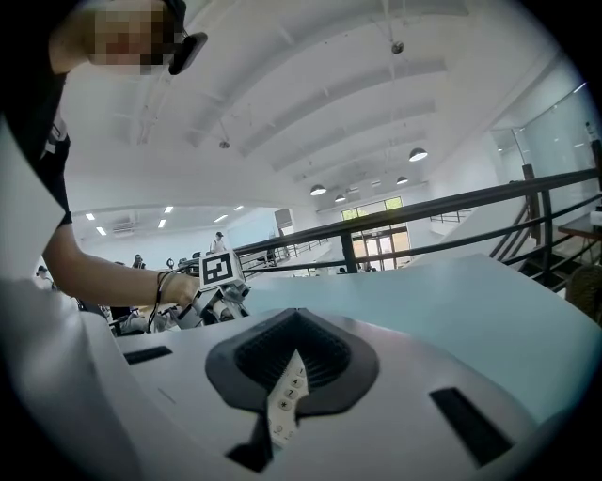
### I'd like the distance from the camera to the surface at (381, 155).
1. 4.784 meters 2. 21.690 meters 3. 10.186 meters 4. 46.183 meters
1. 4.784 meters

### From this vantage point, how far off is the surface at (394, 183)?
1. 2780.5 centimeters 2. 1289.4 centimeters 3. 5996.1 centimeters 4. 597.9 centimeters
4. 597.9 centimeters

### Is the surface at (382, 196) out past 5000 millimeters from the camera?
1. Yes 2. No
1. Yes

